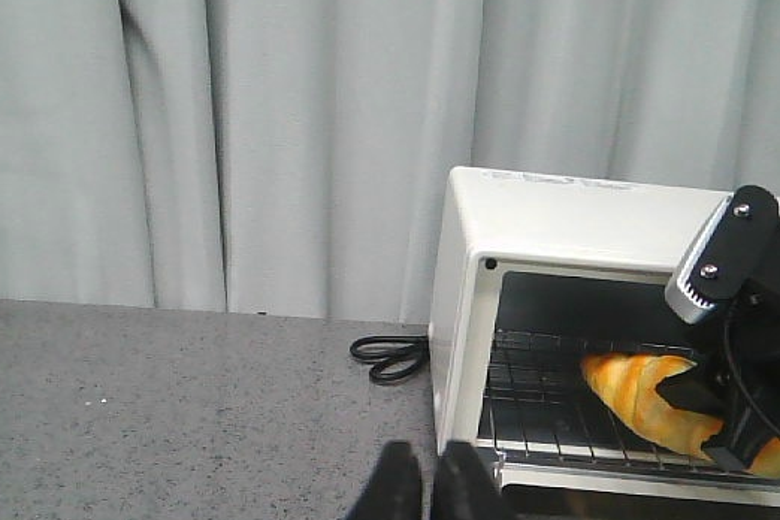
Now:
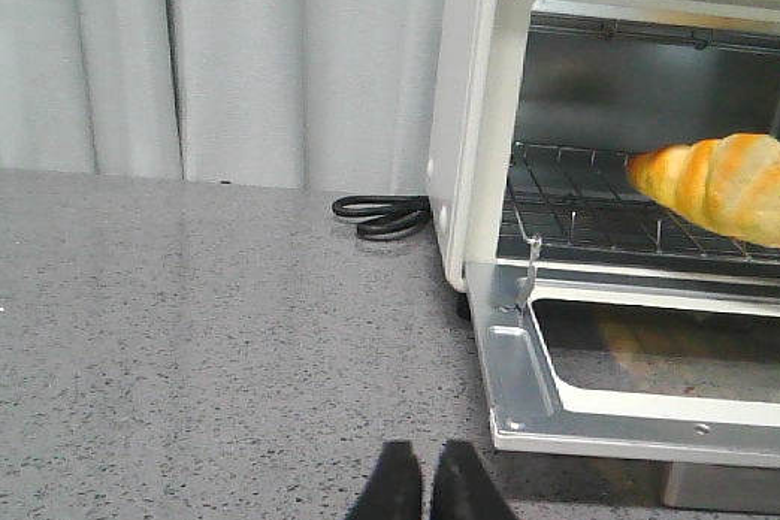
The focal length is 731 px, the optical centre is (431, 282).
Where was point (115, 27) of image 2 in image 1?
[175, 196]
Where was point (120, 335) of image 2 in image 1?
[190, 504]
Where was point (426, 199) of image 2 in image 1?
[427, 345]
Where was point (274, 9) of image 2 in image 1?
[306, 182]
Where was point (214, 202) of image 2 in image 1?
[253, 339]
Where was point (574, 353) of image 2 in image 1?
[534, 518]
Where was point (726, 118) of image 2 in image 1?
hidden
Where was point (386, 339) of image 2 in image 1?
hidden
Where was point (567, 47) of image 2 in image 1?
hidden
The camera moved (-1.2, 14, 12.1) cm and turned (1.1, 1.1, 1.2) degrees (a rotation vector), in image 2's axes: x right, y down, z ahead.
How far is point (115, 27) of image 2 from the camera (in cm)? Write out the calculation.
Same point in image 1: (175, 196)
Lens distortion: small
With the camera's turn undone = (175, 196) rotated by (-1.1, -1.1, -1.2) degrees = (158, 215)
Parallax in y = 215 - 27 = 188 px
Pixels from centre = 215 - 282 = -67 px
Depth = (focal length * move down - pixels from centre * move ahead) / parallax = (731 * 14 - (-67) * 12.1) / 188 = (10234 - (-810.7)) / 188 = 11044.7 / 188 = 58.7 cm
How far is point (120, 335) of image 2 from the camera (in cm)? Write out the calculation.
Same point in image 1: (190, 504)
Lens distortion: small
With the camera's turn undone = (190, 504) rotated by (-1.1, -1.1, -1.2) degrees = (178, 526)
Parallax in y = 526 - 335 = 191 px
Pixels from centre = 526 - 282 = 244 px
Depth = (focal length * move down - pixels from centre * move ahead) / parallax = (731 * 14 - 244 * 12.1) / 191 = (10234 - 2952.4) / 191 = 7281.6 / 191 = 38.1 cm
